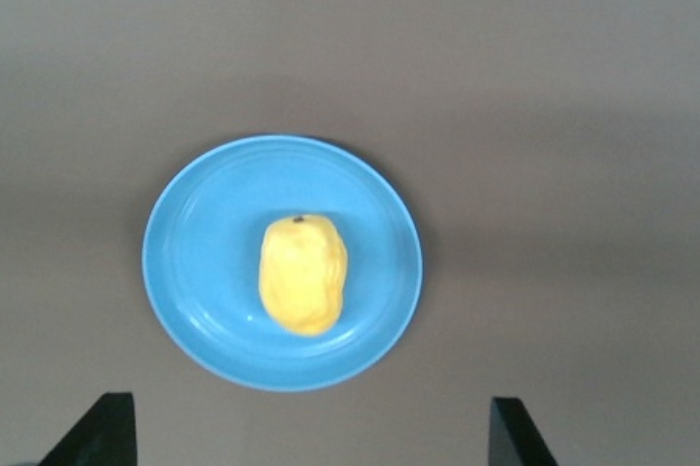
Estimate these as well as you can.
> Measured only along the gripper's pointing direction, how far away from the fingertips is the plate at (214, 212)? I need it in millimeters. Number only.
272
> In the wrist camera, up or down from the end effector centerline, how far is the plate? I need it in millimeters.
13 up
> can u tell if the plate is left or right of gripper
left
